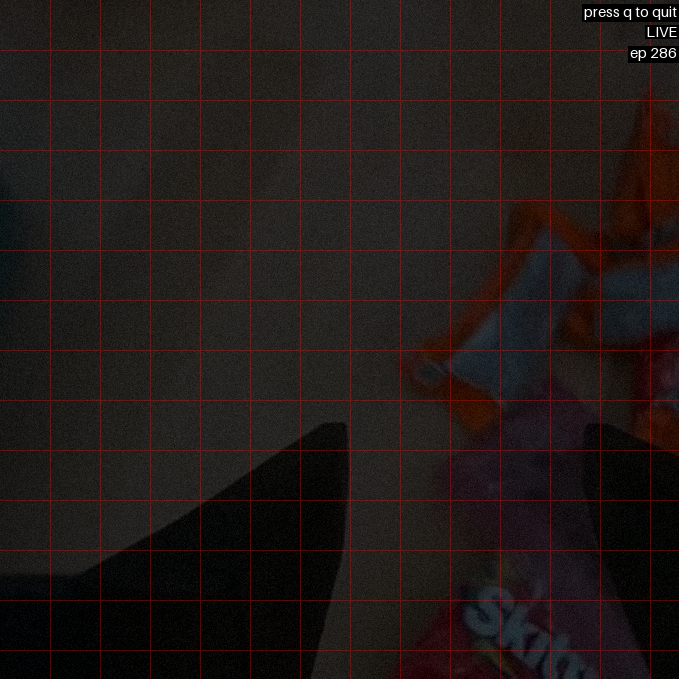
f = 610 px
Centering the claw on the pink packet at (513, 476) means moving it 0.02 meters to the right and 0.05 meters down.
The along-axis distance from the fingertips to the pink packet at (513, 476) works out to 0.07 meters.
